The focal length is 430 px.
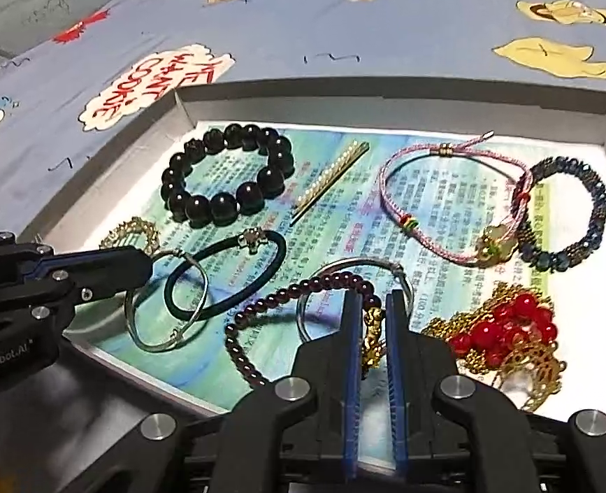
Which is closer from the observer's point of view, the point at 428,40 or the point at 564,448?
the point at 564,448

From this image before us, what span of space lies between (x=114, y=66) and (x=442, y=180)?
0.430 m

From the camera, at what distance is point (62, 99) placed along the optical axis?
1.389 feet

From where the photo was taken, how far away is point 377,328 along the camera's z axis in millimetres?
124

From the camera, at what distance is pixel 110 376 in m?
0.171

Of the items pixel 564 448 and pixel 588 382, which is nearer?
pixel 564 448

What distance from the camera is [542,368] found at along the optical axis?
0.121m

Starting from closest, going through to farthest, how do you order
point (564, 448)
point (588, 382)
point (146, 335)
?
1. point (564, 448)
2. point (588, 382)
3. point (146, 335)

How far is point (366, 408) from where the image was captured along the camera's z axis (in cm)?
13.5

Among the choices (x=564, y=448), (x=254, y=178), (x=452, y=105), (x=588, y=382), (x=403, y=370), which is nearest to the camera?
(x=564, y=448)

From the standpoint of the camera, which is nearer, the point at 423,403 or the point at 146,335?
the point at 423,403

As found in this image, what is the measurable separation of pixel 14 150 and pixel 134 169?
8.49 inches

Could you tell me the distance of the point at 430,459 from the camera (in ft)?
0.210

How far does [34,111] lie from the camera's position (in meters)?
0.420

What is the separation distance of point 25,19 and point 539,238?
90.2 cm

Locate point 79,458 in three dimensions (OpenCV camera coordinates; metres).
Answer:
(-0.096, 0.090, 0.147)

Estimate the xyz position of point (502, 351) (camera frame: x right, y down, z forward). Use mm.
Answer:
(64, 36, 128)

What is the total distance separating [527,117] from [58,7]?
0.870 meters

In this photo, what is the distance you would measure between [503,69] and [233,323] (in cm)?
25.1

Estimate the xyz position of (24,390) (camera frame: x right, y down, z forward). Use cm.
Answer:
(-14.3, 7.5, 17.5)

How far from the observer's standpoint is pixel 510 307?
0.458 feet

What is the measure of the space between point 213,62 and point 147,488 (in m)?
0.396

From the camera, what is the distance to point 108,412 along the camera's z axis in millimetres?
160
